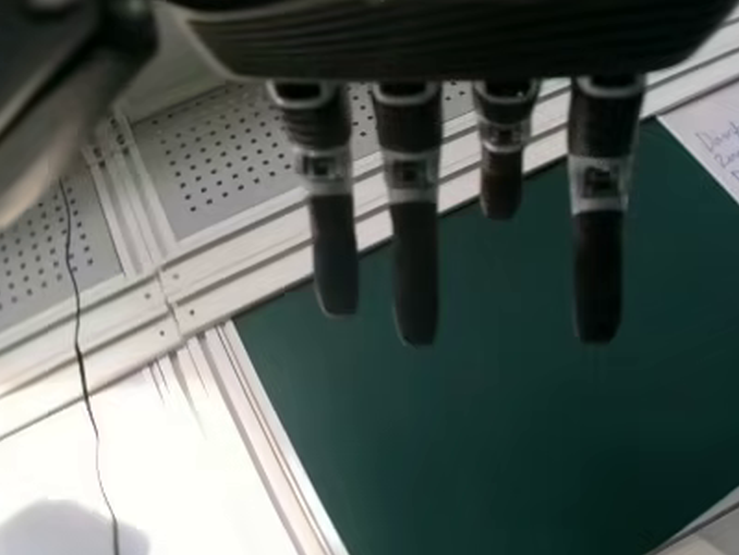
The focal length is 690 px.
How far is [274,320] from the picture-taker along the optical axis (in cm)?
82.0

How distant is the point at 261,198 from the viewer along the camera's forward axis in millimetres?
908

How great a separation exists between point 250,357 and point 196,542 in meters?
0.216

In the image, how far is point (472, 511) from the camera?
692 millimetres

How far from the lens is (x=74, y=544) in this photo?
27.23 inches

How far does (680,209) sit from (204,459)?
0.663 metres

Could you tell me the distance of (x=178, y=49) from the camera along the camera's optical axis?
94.1cm

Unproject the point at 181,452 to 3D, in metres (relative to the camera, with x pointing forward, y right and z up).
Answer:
(0.745, -0.208, -0.192)

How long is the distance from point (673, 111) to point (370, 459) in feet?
2.147

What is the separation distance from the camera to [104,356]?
31.60 inches

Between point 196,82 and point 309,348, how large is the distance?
0.464 m

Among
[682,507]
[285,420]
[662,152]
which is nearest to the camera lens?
[682,507]

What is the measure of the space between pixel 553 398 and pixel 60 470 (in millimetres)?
557

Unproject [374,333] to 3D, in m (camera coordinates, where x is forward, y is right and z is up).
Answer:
(0.804, 0.004, -0.066)

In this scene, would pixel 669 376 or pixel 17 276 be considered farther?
pixel 17 276

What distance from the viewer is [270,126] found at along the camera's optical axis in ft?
3.190

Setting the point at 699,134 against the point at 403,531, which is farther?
the point at 699,134

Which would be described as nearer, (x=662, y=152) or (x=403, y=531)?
(x=403, y=531)

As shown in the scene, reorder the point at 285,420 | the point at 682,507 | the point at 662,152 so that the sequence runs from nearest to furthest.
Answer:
the point at 682,507 → the point at 285,420 → the point at 662,152

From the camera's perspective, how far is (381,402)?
2.497 feet

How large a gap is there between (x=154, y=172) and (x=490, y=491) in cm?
61.3

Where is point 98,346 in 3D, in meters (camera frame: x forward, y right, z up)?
(0.808, -0.326, -0.083)

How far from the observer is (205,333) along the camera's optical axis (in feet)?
2.675
